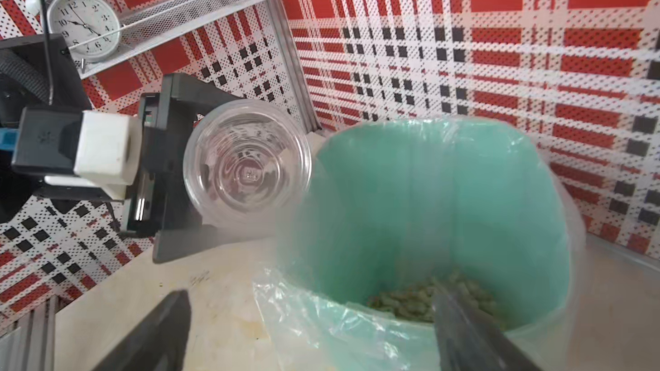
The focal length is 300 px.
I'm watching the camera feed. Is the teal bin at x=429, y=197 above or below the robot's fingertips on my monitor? above
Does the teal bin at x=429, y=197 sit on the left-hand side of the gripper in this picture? no
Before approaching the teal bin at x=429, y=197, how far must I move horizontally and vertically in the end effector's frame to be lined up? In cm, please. right 14.4, down 13.1
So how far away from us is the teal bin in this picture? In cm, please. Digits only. 36.5
